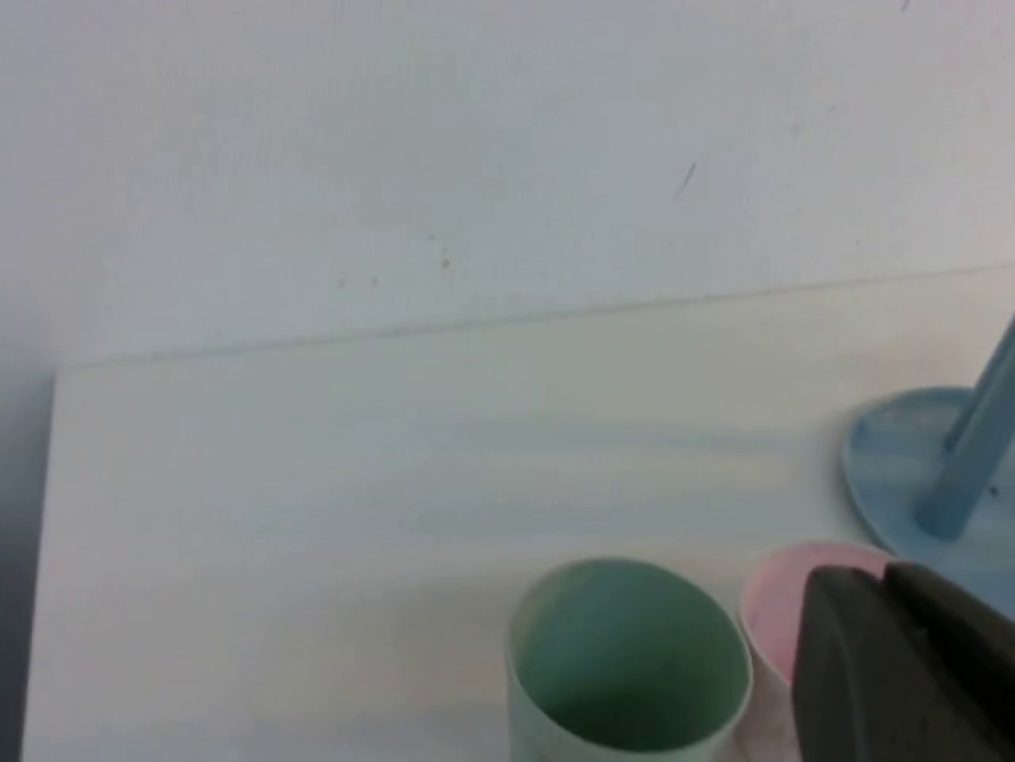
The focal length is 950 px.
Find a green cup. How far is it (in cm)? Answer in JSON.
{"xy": [628, 665], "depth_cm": 35.2}
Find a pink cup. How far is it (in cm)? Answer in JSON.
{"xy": [773, 591], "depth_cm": 34.4}
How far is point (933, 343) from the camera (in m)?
0.618
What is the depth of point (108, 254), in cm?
49.9
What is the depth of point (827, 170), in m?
0.583
